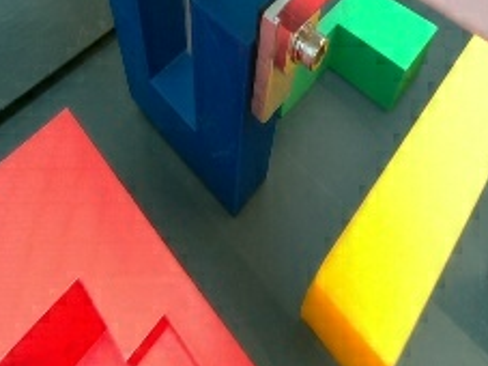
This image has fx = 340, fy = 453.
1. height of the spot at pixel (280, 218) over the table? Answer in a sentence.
Its height is 0.0 centimeters.
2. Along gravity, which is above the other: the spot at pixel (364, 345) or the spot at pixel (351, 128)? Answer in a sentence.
It's the spot at pixel (364, 345).
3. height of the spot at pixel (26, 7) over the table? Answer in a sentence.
Its height is 3.7 centimeters.
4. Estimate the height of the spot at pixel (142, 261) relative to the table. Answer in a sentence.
Its height is 5.4 centimeters.
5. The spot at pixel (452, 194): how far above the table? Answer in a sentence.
Its height is 3.7 centimeters.
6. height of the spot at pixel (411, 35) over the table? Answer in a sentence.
It's 3.0 centimeters up.
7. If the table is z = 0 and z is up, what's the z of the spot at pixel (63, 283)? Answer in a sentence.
Its height is 5.3 centimeters.
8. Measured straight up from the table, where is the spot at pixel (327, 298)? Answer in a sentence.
It's 3.6 centimeters up.
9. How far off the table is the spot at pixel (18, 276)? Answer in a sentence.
Its height is 5.4 centimeters.
